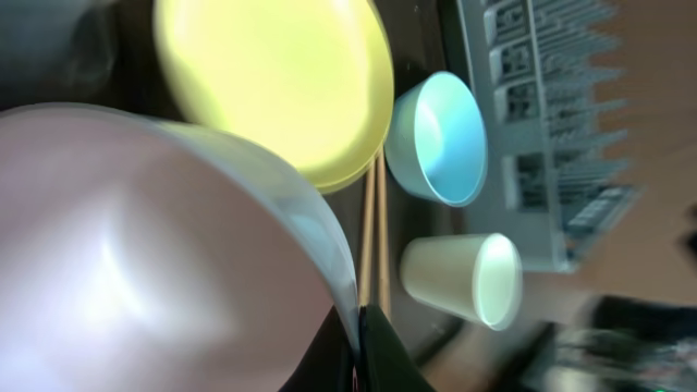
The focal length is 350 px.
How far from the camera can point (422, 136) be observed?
0.363 m

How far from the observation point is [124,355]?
0.127 meters

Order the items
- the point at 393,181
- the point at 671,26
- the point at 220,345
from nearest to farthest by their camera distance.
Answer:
the point at 220,345, the point at 393,181, the point at 671,26

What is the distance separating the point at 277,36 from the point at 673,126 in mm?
864

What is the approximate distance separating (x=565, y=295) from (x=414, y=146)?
54.2cm

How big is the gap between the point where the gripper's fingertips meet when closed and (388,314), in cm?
23.8

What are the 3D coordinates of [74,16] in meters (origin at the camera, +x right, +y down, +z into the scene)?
(-0.137, -0.089, 0.174)

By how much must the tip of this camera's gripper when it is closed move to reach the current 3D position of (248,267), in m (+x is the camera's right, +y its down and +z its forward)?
(-0.038, -0.007, 0.040)

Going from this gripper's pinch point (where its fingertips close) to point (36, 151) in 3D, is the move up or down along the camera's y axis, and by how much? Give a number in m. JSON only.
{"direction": "up", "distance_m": 0.046}

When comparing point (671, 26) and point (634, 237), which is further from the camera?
point (634, 237)

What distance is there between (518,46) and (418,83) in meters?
0.100

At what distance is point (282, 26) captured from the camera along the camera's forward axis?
25.7 centimetres

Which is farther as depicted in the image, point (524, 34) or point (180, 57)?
point (524, 34)

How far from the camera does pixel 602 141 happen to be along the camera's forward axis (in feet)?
2.372

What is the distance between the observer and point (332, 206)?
0.928ft

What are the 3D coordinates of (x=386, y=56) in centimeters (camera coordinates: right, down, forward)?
(3.0, -11.9, 29.8)

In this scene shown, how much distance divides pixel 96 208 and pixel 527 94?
361 mm

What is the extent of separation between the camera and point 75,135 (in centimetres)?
10.0

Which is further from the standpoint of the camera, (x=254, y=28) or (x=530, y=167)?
(x=530, y=167)

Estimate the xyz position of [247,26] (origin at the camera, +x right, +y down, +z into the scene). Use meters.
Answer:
(-0.070, -0.115, 0.238)

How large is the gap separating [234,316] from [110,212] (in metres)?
0.059

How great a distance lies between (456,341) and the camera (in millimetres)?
394

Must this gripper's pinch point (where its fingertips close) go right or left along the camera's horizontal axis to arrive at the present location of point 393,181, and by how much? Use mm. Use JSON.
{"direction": "right", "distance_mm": 41}

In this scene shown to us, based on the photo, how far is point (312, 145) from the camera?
0.886 ft

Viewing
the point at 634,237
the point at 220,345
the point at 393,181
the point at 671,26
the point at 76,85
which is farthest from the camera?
the point at 634,237

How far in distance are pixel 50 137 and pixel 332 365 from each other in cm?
9.8

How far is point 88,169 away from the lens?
0.111m
